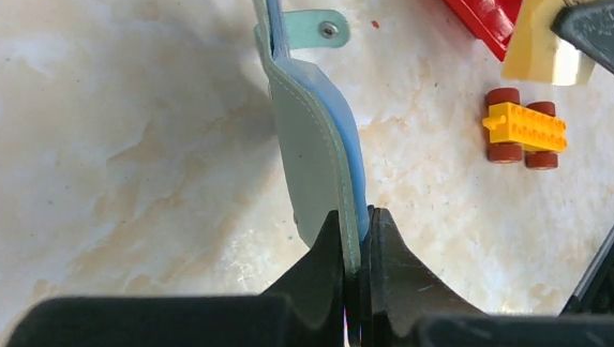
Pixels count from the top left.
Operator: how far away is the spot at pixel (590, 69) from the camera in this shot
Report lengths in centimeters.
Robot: The depth is 23.1 centimeters.
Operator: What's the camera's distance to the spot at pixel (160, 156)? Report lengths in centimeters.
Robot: 22.9 centimeters, roughly.
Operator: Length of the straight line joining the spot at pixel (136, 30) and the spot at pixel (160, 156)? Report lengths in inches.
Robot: Around 2.4 inches.
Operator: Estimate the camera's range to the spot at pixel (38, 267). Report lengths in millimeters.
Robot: Around 198 millimeters.
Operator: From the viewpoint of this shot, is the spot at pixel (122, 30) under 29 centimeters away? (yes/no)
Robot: yes
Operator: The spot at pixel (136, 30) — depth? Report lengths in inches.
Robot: Looks like 8.9 inches.
